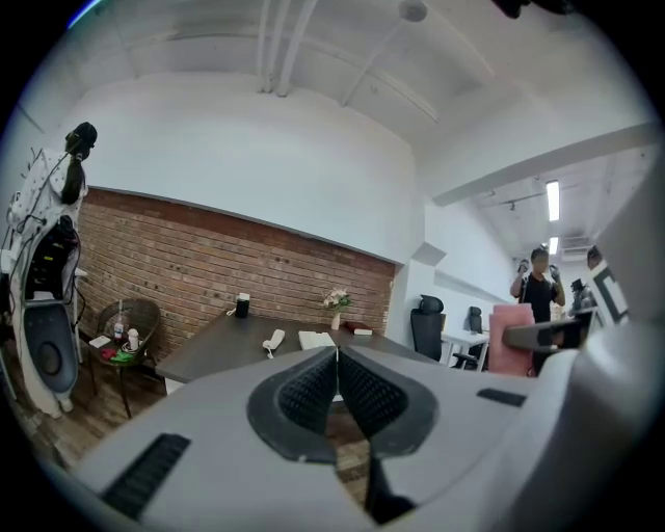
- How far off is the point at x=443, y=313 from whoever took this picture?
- 72.9 inches
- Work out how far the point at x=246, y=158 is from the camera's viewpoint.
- 37.2 inches
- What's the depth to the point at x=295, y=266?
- 47.2 inches
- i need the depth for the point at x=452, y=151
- 45.7 inches
